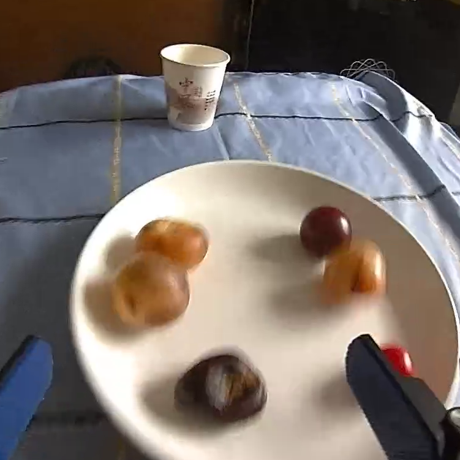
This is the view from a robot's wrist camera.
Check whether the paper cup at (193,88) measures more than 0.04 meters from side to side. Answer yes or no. Yes
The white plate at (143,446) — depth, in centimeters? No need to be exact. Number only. 15
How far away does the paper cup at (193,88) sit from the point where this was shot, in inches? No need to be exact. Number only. 15
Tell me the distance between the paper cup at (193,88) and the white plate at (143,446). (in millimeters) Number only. 333
